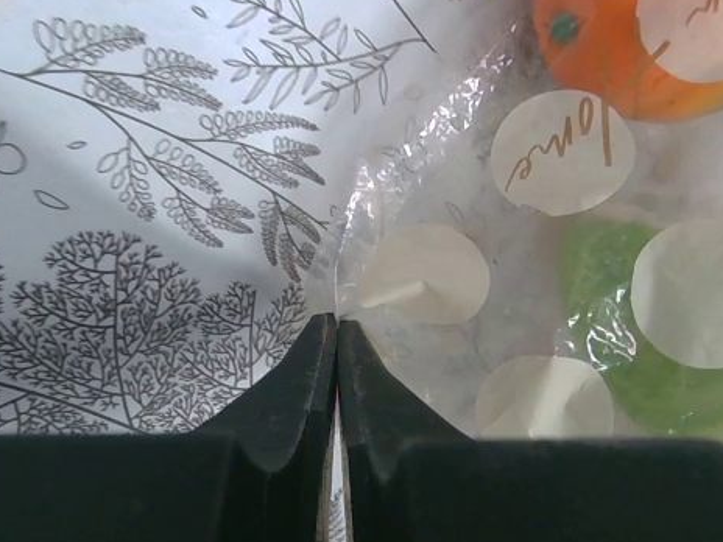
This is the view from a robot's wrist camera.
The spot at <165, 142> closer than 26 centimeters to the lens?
yes
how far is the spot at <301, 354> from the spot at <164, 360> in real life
I'd say 4.7 centimeters.
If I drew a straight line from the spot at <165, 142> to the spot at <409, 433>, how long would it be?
Close to 7.9 centimeters.
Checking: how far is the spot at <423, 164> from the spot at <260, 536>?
It comes to 13.1 centimeters.
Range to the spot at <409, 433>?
Estimated at 8.0 centimeters.
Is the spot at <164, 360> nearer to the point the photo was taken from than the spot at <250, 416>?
no
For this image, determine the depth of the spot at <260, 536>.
The spot at <260, 536> sits about 4.6 centimeters away.
